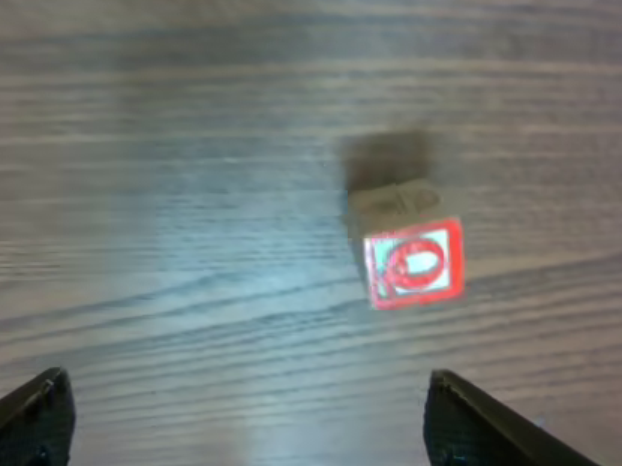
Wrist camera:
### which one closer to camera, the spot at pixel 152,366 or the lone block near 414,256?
lone block near 414,256

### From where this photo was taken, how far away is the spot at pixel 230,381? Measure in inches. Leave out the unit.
8.6

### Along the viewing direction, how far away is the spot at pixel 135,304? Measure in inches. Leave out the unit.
7.6

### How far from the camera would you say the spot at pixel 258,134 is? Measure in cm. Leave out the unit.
16.4

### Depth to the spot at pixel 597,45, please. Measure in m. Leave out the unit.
0.164

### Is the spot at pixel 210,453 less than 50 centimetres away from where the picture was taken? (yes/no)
Yes.

